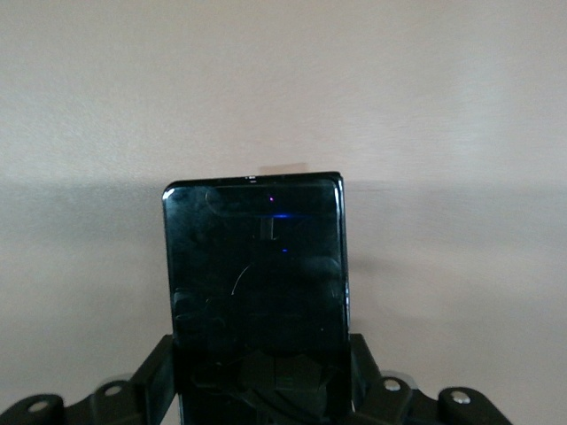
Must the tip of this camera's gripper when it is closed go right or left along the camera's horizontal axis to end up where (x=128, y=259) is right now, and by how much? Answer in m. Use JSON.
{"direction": "left", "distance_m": 0.067}

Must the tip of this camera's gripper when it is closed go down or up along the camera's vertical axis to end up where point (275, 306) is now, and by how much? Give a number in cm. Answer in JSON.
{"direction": "up", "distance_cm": 2.7}

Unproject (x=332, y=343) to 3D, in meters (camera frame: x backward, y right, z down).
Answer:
(-0.132, 0.018, 0.049)

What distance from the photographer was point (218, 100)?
0.528ft

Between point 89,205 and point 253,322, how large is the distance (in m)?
0.10

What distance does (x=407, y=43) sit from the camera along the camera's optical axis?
158 millimetres

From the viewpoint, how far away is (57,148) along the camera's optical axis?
0.535 feet

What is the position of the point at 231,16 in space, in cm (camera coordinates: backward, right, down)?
(-15.7, -2.5, -9.2)

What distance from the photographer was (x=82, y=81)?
0.16m

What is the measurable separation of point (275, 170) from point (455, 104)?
0.09 meters

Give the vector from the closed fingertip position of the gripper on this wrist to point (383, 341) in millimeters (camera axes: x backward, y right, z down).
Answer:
(-9, 59, 1)

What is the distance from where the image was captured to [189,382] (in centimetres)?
13.6

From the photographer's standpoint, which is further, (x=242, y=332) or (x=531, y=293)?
(x=531, y=293)

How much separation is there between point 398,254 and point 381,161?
0.152 ft

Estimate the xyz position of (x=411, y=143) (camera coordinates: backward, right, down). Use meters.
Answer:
(-0.163, 0.060, -0.035)

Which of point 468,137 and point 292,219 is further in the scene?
point 468,137

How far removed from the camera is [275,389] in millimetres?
134

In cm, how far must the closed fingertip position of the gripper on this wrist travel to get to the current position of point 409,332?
7.3

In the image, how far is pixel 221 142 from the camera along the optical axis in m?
0.16

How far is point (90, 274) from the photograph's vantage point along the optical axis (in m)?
0.17

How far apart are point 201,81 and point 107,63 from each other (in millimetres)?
45

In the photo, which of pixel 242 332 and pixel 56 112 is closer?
pixel 242 332

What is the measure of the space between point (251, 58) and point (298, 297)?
110 mm

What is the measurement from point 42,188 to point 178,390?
116mm

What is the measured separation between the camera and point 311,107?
161mm
